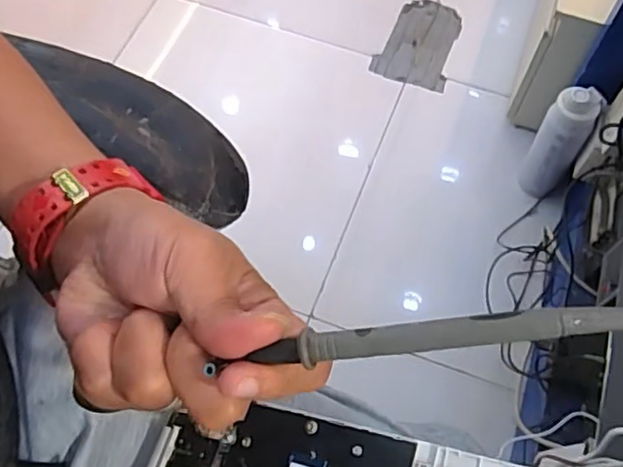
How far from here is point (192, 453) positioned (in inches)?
14.31

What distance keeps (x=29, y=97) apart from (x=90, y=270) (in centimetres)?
13.0

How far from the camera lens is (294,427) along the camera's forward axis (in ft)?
1.15

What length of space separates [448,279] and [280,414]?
82.6 cm

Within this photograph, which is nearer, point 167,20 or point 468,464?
point 468,464

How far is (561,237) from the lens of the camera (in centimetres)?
98.4

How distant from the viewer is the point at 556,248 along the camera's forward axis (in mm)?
983

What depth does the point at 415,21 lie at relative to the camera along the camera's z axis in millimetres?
1414

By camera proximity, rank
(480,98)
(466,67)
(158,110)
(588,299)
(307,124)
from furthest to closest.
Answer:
1. (466,67)
2. (307,124)
3. (480,98)
4. (588,299)
5. (158,110)

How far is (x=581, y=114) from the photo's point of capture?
0.96 meters

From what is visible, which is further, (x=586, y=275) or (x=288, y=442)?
(x=586, y=275)

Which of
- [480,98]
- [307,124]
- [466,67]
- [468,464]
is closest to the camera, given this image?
[468,464]

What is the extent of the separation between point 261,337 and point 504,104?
1179mm

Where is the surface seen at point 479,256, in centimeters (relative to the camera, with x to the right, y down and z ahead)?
(31.8, 4.3, 112.7)

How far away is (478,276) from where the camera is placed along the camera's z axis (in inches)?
43.97

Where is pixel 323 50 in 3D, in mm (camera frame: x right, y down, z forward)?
(28, -417, 1371)

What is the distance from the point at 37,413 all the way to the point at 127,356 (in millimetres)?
188

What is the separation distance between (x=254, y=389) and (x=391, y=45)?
125.9 cm

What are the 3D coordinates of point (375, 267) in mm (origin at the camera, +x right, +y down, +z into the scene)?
(126, 66, 1174)

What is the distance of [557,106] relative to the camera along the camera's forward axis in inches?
39.03

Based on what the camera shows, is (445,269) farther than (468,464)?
Yes

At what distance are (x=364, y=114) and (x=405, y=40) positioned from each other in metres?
0.19

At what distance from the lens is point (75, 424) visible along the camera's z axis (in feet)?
1.24
